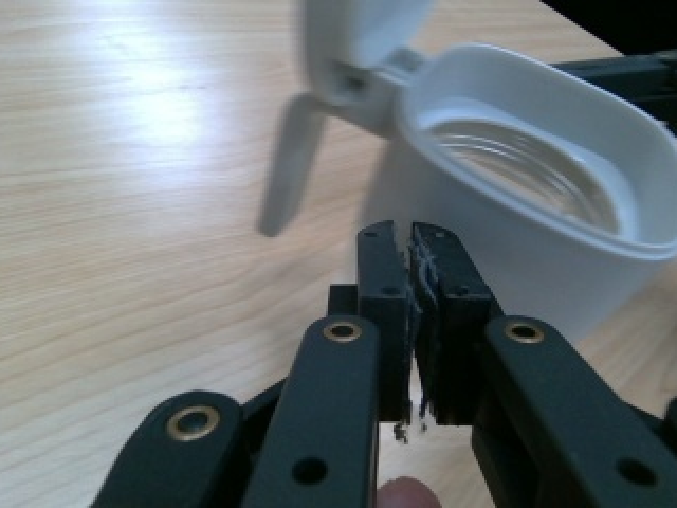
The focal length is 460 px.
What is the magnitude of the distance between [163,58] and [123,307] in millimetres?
186

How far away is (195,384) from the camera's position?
0.527 feet

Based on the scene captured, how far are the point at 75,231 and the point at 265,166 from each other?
93mm

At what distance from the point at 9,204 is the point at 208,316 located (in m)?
0.099

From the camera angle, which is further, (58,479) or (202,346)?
(202,346)

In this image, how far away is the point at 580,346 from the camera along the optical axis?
204 mm

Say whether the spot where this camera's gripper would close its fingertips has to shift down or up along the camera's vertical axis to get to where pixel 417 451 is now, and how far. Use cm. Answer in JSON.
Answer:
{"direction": "down", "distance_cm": 6.2}

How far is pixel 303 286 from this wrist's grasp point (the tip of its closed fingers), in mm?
88

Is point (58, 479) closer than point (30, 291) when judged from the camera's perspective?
Yes

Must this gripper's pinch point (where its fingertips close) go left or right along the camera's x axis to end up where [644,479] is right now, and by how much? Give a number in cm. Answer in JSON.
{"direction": "right", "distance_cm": 1.8}

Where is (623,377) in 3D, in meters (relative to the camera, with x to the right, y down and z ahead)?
(0.126, 0.055, 0.196)

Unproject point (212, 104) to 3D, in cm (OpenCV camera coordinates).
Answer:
(-7.3, -8.6, 26.9)

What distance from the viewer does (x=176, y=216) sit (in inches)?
8.20

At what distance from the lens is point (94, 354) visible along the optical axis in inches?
6.34

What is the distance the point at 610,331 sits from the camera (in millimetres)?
214

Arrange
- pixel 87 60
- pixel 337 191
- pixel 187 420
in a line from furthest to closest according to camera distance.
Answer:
pixel 87 60, pixel 337 191, pixel 187 420

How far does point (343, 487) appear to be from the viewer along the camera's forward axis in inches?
1.87

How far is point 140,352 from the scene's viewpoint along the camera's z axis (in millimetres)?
164

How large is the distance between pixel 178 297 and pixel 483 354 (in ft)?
0.455

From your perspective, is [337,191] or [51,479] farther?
[337,191]

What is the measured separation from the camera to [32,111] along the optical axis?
235 millimetres

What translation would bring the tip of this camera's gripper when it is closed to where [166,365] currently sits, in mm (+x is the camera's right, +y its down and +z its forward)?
(-75, 31, 50)

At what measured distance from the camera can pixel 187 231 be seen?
20.4 centimetres

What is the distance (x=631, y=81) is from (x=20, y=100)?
0.898 feet

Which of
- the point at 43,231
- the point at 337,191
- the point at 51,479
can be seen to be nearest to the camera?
the point at 51,479

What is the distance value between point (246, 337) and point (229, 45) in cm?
22.8

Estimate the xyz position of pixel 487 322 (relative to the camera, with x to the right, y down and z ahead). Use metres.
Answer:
(0.025, 0.012, 0.077)
